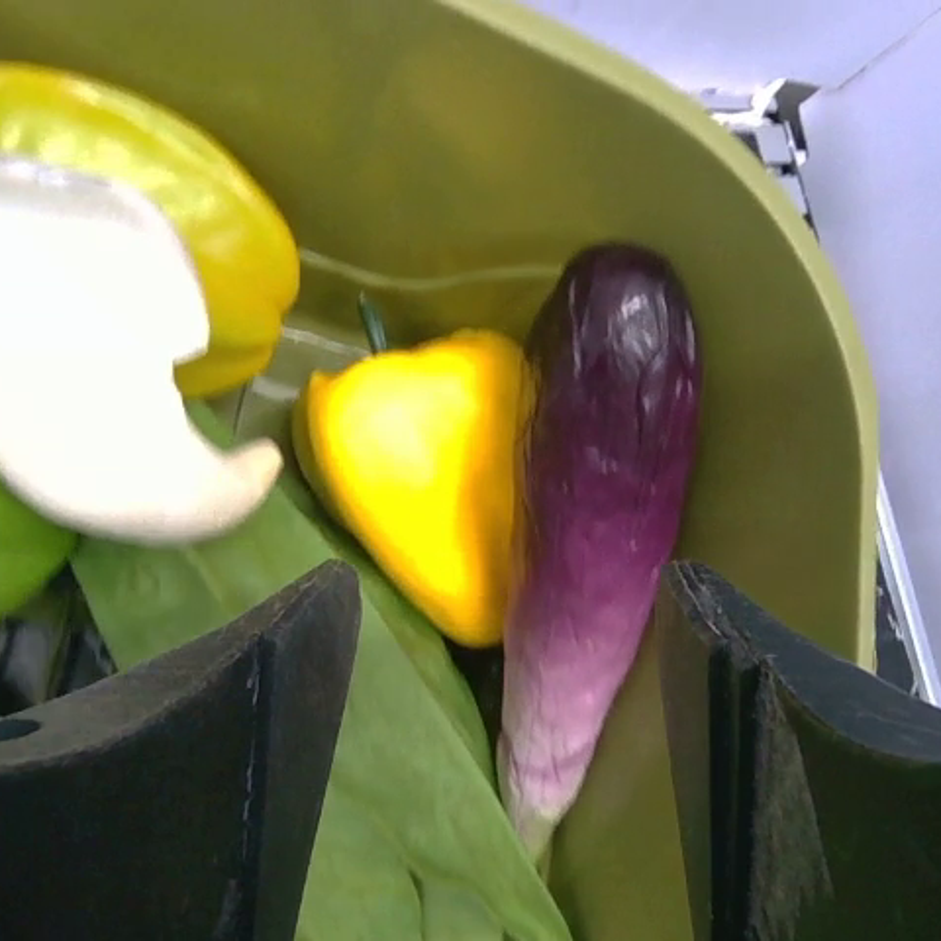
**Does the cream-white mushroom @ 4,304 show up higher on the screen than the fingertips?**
yes

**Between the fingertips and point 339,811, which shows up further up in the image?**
the fingertips

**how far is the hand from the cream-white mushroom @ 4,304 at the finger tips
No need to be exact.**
10 cm

